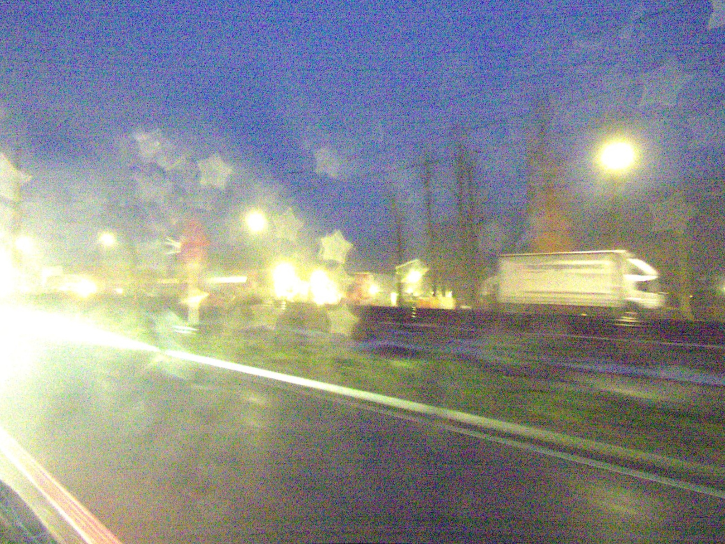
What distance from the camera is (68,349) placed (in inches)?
391

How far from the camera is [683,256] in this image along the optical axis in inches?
1241

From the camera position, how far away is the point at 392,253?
212 feet

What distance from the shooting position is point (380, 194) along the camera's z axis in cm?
6541

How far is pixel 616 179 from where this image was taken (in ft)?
160

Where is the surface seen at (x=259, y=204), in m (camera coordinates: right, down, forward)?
(-2.60, -1.65, 11.41)

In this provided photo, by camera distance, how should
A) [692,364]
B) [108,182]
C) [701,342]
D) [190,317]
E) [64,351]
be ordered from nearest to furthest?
1. [108,182]
2. [692,364]
3. [701,342]
4. [64,351]
5. [190,317]

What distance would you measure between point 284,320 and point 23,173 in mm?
32559

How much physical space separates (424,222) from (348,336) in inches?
2087

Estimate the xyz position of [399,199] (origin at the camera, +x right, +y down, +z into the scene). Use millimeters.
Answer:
(5430, -10140, 65047)

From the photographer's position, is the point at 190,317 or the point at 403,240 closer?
the point at 190,317

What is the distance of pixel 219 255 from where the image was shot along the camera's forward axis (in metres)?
11.2

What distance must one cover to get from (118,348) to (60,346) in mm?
1736

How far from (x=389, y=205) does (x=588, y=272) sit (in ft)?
134

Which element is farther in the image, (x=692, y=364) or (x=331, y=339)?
(x=331, y=339)

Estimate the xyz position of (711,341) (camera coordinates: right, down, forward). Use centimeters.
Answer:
(647, 124, 838)

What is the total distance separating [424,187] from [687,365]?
59225 mm

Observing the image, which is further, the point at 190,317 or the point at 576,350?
the point at 190,317

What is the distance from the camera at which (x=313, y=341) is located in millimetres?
10329

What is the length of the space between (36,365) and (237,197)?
211 inches

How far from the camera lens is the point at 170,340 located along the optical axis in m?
9.92

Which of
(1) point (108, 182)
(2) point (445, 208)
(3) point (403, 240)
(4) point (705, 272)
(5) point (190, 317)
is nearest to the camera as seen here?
(1) point (108, 182)

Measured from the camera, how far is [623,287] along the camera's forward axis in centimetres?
2531
